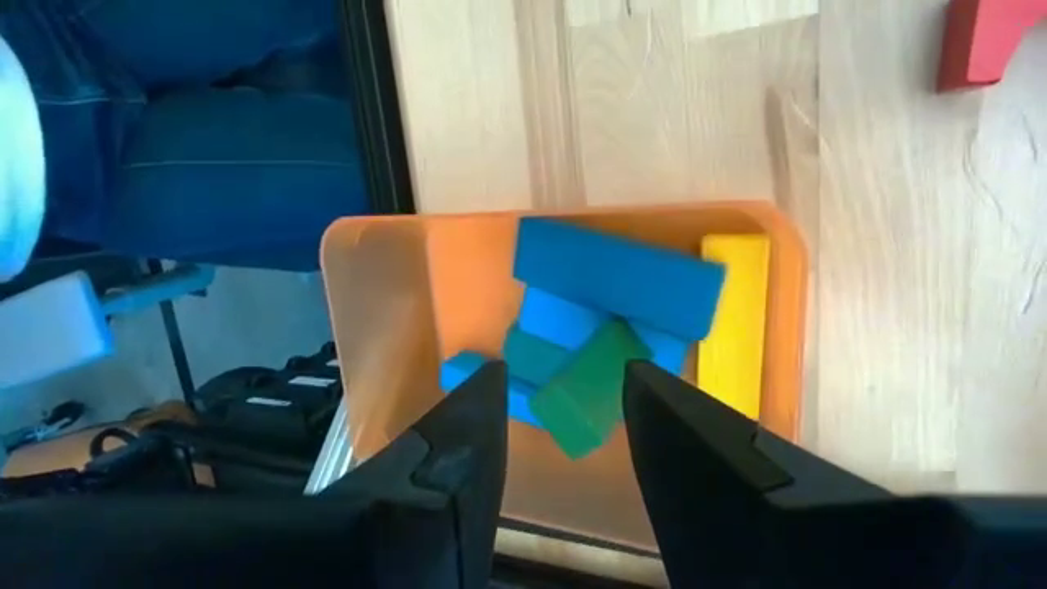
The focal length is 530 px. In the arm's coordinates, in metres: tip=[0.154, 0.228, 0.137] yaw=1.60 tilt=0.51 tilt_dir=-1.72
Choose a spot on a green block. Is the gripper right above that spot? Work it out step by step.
Green block: at (576, 406)
Spot straight below the gripper: (683, 280)
Gap right in the image ≈ -0.019 m
Gap up in the image ≈ -0.031 m
Image right, in the arm's axes = (cos(yaw), sin(yaw)) = (cos(1.60), sin(1.60)) = (-0.029, 1.000)
Image up, in the arm's axes = (-sin(yaw), cos(yaw)) = (-1.000, -0.029)
Move = gap right × image right + gap up × image up = -0.019 × (-0.029, 1.000) + (-0.031) × (-1.000, -0.029) = (0.032, -0.018) m
Goal = tip + move = (0.154, 0.228) + (0.032, -0.018) = (0.186, 0.210) m
Length of the move = √(0.032² + (-0.018)²) = 0.037 m
Lined up (within 0.02 m)? 0.037 ≥ 0.02, so no
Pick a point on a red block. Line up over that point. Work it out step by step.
Red block: at (993, 31)
Spot straight below the gripper: (683, 280)
Gap right in the image ≈ 0.076 m
Gap up in the image ≈ 0.079 m
Image right, in the arm's axes = (cos(yaw), sin(yaw)) = (cos(1.60), sin(1.60)) = (-0.029, 1.000)
Image up, in the arm's axes = (-sin(yaw), cos(yaw)) = (-1.000, -0.029)
Move = gap right × image right + gap up × image up = 0.076 × (-0.029, 1.000) + 0.079 × (-1.000, -0.029) = (-0.081, 0.074) m
Goal = tip + move = (0.154, 0.228) + (-0.081, 0.074) = (0.073, 0.302) m
Length of the move = √((-0.081)² + 0.074²) = 0.110 m
Lined up before the move (within 0.02 m)? 0.110 ≥ 0.02, so no
